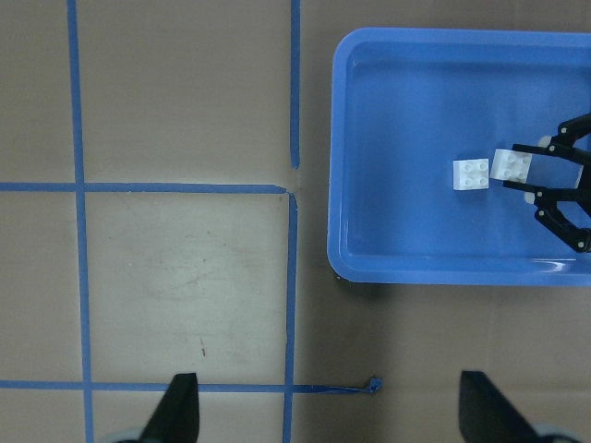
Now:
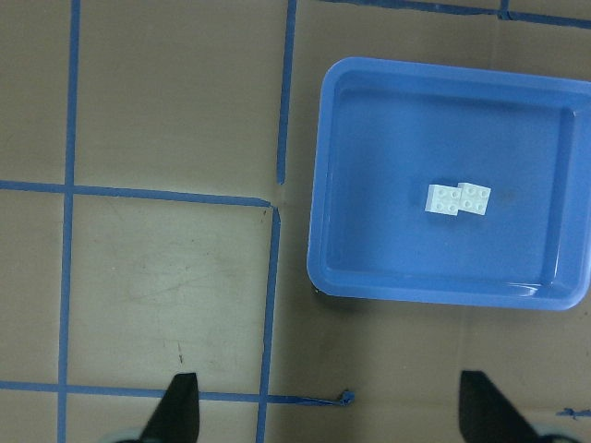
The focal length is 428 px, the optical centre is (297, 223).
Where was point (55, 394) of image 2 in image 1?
[81, 392]
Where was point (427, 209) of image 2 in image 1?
[454, 186]
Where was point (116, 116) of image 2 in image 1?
[122, 108]
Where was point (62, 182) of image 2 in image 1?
[72, 180]
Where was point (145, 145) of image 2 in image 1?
[153, 136]
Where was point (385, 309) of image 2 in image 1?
[411, 293]
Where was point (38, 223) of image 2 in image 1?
[51, 223]
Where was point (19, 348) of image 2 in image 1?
[43, 349]
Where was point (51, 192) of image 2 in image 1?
[62, 191]
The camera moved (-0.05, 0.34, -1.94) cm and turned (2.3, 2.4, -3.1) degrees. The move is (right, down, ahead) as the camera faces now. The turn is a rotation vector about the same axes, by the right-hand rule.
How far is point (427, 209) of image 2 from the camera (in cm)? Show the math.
Same point in image 1: (454, 186)
Lens distortion: small
With the camera's turn undone = (454, 186) rotated by (-2.3, -2.4, 3.1) degrees = (435, 212)
Parallax in x = 435 - 427 = 8 px, too small to triangulate
Estimated depth ≈ 50.5 cm
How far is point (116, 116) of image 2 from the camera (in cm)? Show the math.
Same point in image 1: (122, 108)
Lens distortion: small
With the camera's turn undone = (122, 108) rotated by (-2.3, -2.4, 3.1) degrees = (109, 115)
Parallax in x = 109 - 116 = -7 px, too small to triangulate
Estimated depth ≈ 49.0 cm
